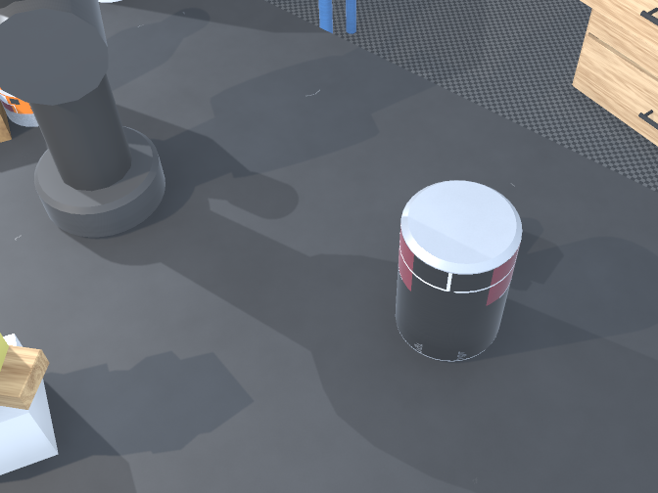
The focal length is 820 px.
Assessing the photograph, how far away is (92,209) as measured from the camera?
61.2cm

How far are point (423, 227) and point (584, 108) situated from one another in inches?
65.03

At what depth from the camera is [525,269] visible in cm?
60.7

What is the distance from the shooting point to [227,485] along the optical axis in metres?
0.512

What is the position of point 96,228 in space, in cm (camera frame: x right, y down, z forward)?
(-17.6, -1.4, 62.6)

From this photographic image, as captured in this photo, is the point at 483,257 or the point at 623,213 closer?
the point at 483,257

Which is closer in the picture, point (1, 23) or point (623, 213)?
point (1, 23)

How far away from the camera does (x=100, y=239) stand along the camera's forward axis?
63.8cm

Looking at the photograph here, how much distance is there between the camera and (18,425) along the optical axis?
488mm

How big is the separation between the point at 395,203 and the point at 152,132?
22.2cm

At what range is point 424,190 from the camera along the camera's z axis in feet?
1.680

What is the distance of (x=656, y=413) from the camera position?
532mm

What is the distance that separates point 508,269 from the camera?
1.621ft

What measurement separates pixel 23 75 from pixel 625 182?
0.456 metres

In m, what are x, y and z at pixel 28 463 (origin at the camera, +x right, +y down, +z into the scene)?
(-0.190, 0.137, 0.524)

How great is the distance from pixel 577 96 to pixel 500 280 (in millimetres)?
1671
